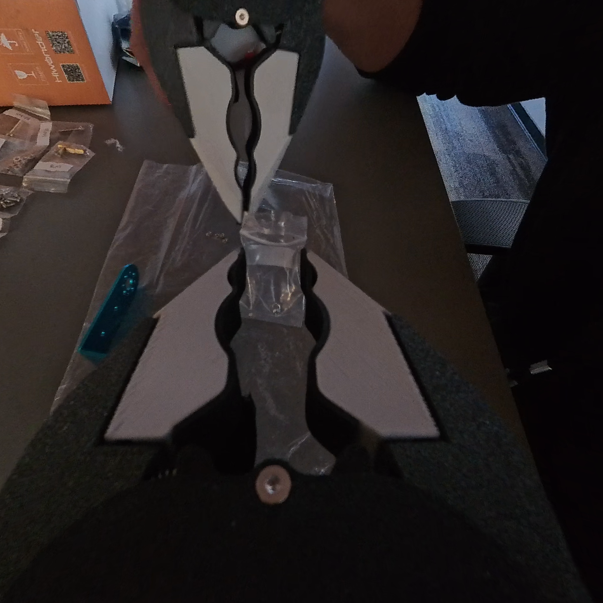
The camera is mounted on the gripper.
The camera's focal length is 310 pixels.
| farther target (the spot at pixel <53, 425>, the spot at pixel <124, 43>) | the spot at pixel <124, 43> |
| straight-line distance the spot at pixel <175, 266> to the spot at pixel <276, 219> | 11.1 cm |
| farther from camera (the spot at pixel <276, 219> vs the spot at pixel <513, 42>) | the spot at pixel <513, 42> |
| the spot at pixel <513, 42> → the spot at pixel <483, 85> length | 4.4 cm |
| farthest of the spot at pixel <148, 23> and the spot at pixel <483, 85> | the spot at pixel <483, 85> |
